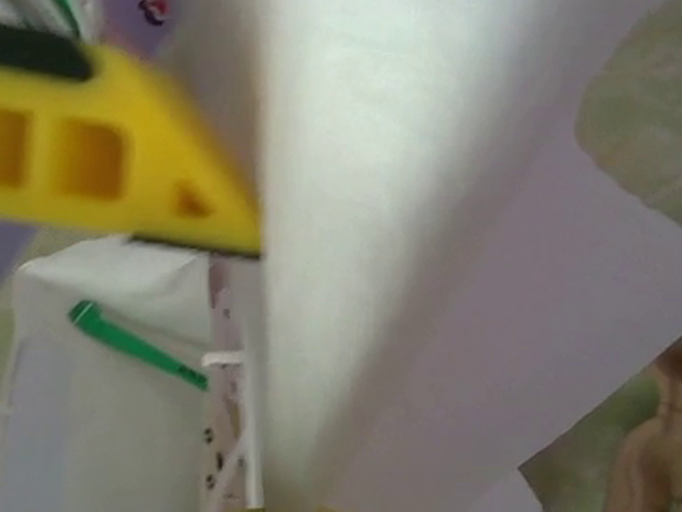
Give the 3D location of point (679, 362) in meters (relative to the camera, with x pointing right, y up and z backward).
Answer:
(0.193, -0.061, -0.442)

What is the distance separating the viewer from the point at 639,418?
1.535 feet

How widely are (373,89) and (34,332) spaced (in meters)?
0.30

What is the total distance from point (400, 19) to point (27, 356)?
0.981 feet

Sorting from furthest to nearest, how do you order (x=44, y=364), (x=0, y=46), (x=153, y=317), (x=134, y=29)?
(x=134, y=29)
(x=153, y=317)
(x=44, y=364)
(x=0, y=46)

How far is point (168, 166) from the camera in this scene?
101 mm

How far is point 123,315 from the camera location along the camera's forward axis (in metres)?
0.40

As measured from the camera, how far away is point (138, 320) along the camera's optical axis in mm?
409

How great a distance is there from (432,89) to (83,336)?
1.074ft

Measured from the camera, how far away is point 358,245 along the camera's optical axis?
0.10 metres

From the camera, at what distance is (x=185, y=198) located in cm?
10.4

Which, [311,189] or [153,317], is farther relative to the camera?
[153,317]

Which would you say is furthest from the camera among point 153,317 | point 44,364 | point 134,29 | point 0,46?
point 134,29

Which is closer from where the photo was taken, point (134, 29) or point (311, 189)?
point (311, 189)

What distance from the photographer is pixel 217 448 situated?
274 mm

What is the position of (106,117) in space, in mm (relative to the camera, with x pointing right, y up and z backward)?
(-32, 19, -97)

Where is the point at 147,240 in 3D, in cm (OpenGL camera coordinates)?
(-2.8, 0.2, -10.2)

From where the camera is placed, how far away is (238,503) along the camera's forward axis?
0.904ft

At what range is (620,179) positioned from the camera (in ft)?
1.75

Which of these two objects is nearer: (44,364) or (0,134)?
(0,134)

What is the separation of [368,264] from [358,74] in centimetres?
2.7

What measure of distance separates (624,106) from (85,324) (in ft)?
1.34

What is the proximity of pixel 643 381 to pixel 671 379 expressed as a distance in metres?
0.05
